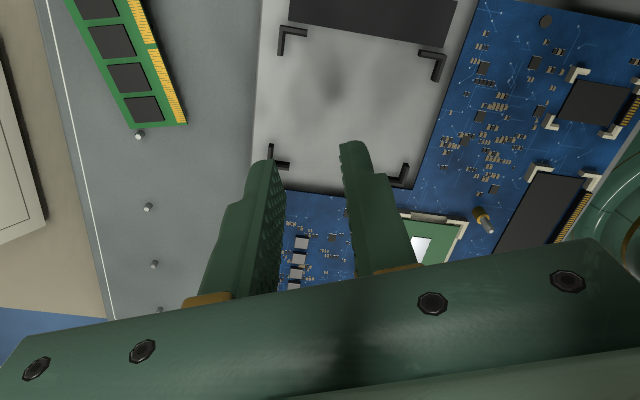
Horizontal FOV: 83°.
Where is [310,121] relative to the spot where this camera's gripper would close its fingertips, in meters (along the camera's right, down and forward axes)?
(-0.001, -0.026, 0.023)

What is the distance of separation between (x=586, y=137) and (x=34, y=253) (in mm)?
331

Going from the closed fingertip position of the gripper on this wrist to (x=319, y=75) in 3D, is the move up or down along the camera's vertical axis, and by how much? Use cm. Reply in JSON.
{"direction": "up", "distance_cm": 4.4}

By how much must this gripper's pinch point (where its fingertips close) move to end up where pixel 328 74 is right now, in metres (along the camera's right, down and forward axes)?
(0.007, -0.044, 0.011)

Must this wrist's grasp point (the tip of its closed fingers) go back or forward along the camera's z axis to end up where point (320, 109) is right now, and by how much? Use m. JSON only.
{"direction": "forward", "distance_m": 0.019}

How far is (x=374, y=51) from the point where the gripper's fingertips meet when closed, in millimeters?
59

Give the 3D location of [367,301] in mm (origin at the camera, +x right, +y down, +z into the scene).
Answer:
(8, 17, 62)

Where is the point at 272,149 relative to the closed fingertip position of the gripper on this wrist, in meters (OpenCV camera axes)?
(-0.020, -0.013, 0.026)

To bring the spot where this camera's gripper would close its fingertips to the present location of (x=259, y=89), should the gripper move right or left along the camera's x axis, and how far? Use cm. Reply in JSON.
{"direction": "left", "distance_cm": 2.4}

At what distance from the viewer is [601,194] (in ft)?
1.57

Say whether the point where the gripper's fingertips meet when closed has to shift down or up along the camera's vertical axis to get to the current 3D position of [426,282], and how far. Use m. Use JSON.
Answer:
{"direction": "down", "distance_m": 0.026}

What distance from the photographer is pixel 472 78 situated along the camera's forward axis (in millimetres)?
159

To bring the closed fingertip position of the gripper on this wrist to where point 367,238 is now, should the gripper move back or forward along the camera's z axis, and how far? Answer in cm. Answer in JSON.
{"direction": "back", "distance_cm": 5.9}

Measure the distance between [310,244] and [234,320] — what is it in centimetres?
14.5

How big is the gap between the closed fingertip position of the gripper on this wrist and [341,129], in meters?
0.04

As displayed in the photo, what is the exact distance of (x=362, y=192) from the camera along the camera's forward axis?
111 mm

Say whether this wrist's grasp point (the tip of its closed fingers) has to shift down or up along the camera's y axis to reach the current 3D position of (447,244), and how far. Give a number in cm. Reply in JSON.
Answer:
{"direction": "down", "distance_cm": 3.7}

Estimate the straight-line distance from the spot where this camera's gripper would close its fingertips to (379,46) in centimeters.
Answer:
6.2

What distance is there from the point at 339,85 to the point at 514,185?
0.346ft

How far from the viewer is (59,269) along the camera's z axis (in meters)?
0.25
